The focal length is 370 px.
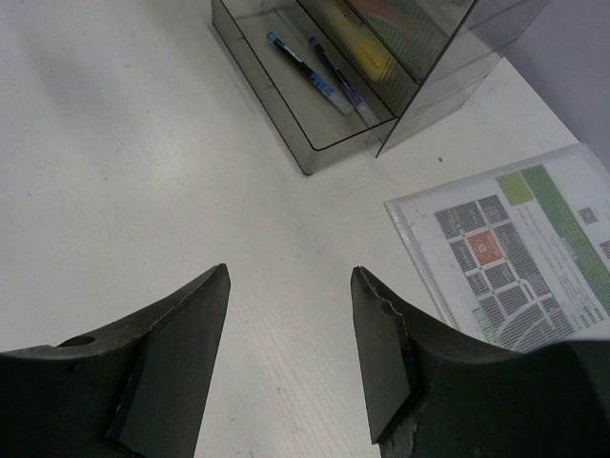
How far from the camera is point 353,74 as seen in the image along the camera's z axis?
405 millimetres

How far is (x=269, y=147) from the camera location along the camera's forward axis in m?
0.407

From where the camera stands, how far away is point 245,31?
1.532 ft

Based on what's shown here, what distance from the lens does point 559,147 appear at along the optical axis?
49.4cm

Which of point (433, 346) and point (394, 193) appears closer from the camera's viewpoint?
point (433, 346)

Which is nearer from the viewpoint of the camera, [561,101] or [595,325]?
[595,325]

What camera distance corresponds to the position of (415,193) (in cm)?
41.9

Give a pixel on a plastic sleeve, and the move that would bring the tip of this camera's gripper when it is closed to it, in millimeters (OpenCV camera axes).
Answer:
(504, 249), offset (227, 0, 262)

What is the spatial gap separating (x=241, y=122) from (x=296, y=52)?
0.131m

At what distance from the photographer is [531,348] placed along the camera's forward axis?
0.369 metres

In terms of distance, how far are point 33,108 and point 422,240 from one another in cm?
42.1

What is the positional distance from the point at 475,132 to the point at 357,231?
0.225 meters

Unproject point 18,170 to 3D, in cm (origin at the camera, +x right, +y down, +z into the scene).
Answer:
(-26.8, -6.0, 34.4)

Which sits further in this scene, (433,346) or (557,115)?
(557,115)

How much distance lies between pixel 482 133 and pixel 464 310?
241mm

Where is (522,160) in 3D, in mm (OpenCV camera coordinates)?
(277, -94, 471)

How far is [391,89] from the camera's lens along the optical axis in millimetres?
367

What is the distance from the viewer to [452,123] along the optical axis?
0.474 meters
